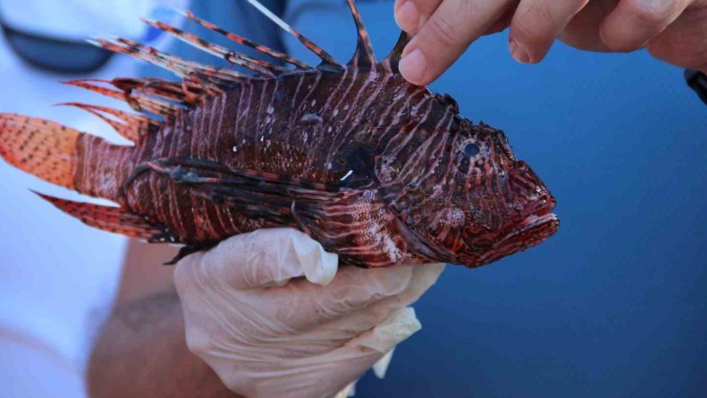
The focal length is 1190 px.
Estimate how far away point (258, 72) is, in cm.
44.6
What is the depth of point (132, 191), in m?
0.457
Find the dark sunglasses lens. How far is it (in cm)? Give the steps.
Pixel: (57, 53)
Opposite edges: (7, 40), (105, 62)
Apparent size = sqrt((105 - 7)^2 + (62 - 40)^2) = 100 px
Physical size: about 5.3 cm
Depth = focal length * physical size / apparent size = 1190 * 5.3 / 100 = 63.1 cm
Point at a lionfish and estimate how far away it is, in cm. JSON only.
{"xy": [286, 155], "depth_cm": 41.9}
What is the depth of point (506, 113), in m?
0.573
